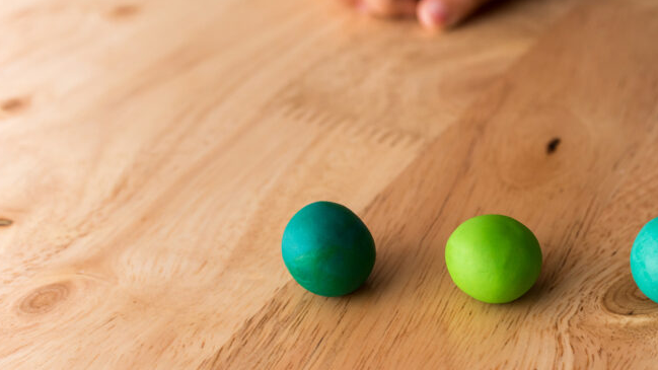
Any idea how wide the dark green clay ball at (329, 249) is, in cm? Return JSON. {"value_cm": 1.9}
